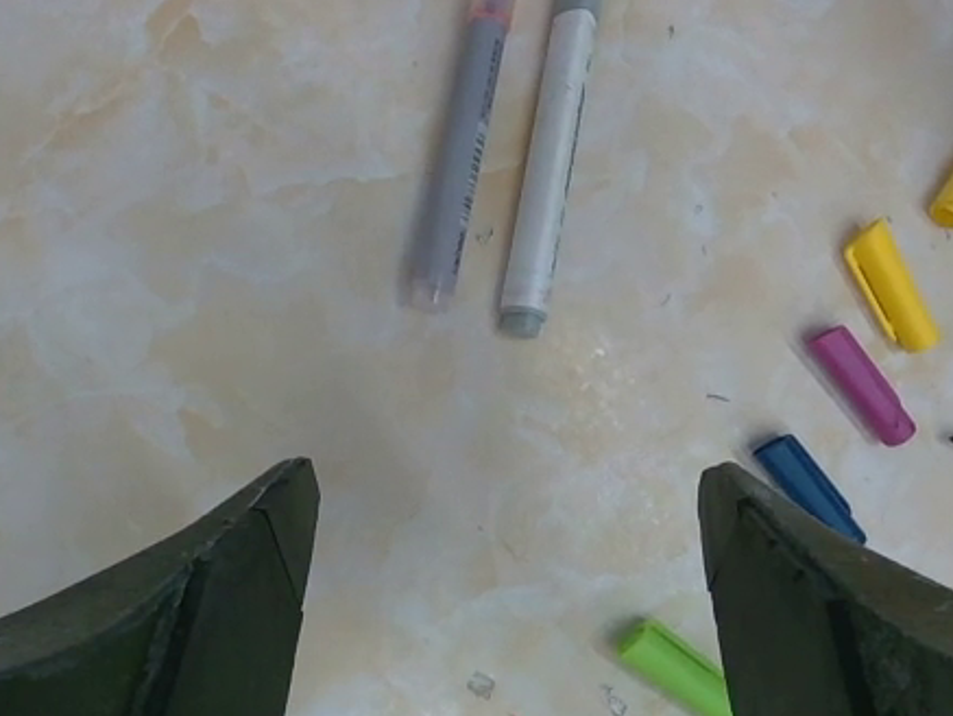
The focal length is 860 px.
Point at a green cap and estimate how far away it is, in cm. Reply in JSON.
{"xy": [653, 649], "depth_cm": 23.0}
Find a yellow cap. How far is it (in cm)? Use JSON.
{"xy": [875, 260], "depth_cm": 25.6}
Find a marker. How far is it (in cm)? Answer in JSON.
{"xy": [526, 293], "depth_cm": 22.7}
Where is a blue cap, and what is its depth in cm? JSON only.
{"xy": [783, 457], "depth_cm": 24.4}
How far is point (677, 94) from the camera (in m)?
0.254
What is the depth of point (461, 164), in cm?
22.6
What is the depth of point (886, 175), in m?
0.270
